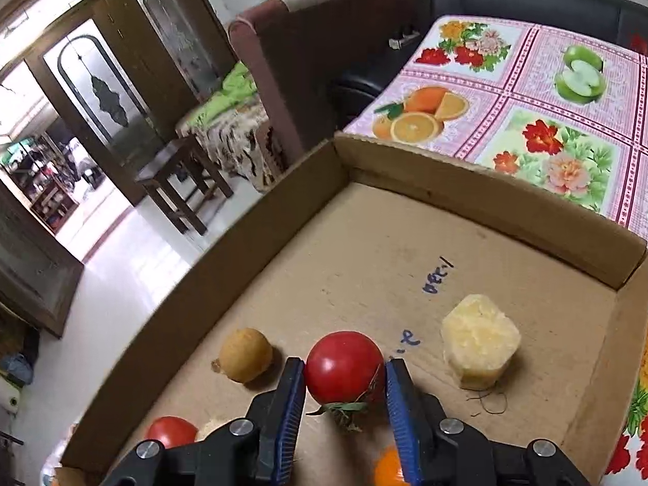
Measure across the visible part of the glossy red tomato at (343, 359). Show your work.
Physical span ≈ 2.8 cm
Endpoints: (341, 331), (346, 402)
Span in pixels = √((346 − 341)² + (402 − 331)²) = 71 px
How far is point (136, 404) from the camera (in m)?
0.160
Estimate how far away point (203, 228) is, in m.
1.669
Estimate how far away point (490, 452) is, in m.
0.066
